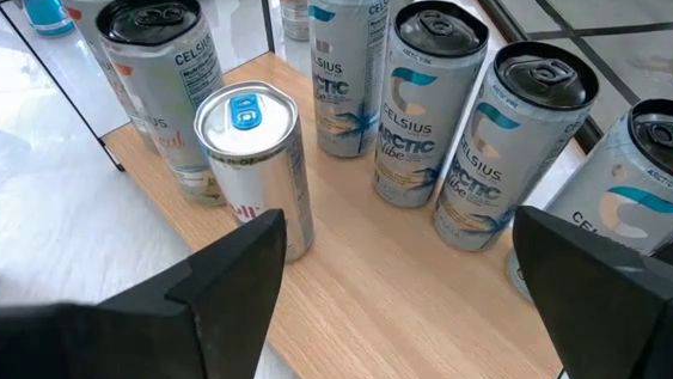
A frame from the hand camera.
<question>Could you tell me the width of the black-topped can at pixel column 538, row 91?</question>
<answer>About 5.1 cm.</answer>
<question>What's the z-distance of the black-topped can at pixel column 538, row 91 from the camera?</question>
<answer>About 19.1 cm.</answer>
